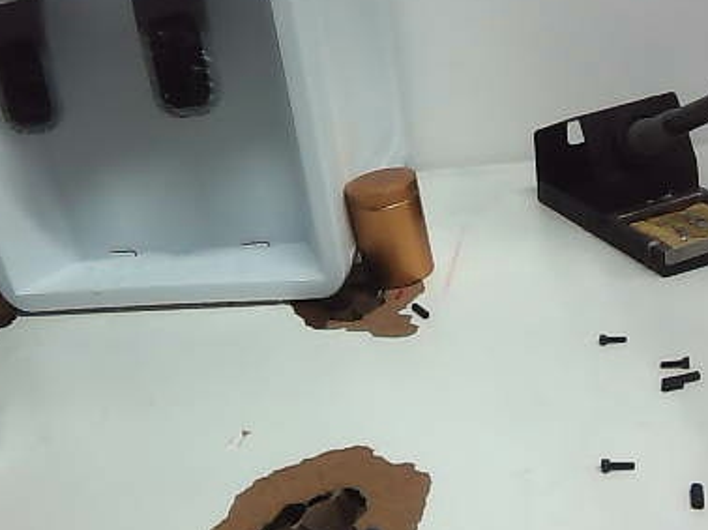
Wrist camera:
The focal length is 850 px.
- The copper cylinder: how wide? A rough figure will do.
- 2 in
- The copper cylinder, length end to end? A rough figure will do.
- 3 in
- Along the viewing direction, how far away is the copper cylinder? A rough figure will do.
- 21 in
